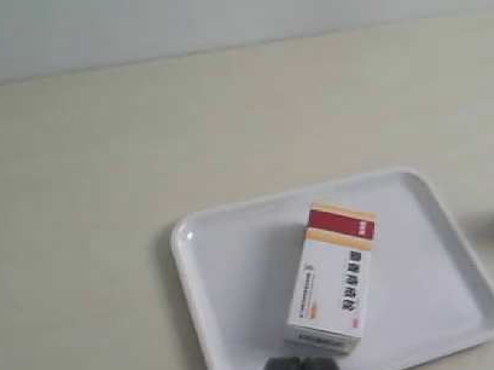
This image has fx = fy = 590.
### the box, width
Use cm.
5.7 cm

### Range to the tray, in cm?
51.6 cm

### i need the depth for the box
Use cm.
46.7 cm

